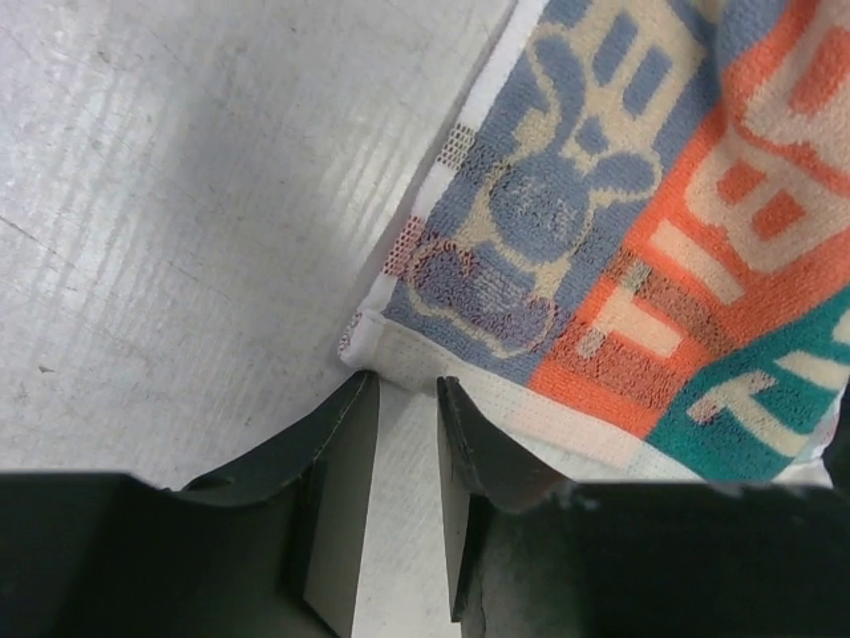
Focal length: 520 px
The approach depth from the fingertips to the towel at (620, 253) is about 39 millimetres.
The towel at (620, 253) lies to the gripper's right.
